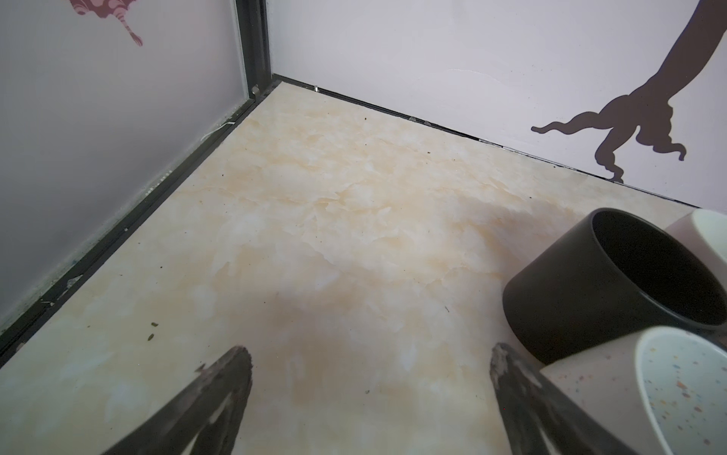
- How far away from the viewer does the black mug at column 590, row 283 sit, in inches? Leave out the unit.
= 6.1
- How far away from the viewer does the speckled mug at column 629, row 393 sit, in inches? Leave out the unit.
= 4.2
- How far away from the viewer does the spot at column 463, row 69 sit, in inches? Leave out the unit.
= 15.2
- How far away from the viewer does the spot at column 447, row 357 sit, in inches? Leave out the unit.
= 7.5
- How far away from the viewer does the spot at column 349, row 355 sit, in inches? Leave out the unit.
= 7.0
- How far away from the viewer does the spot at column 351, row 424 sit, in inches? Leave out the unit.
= 6.1
